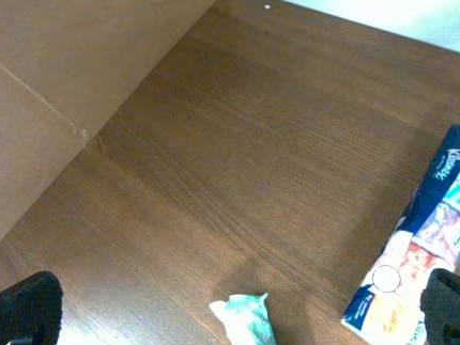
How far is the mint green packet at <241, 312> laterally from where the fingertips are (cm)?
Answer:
left by 1.5 centimeters
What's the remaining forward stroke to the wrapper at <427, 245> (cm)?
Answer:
about 21.4 centimeters
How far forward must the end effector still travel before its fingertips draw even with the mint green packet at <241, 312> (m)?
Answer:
about 0.198 meters
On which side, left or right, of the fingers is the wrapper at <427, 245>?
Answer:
right
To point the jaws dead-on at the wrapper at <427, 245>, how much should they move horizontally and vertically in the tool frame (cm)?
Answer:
right by 17.7 centimeters; down by 15.6 centimeters
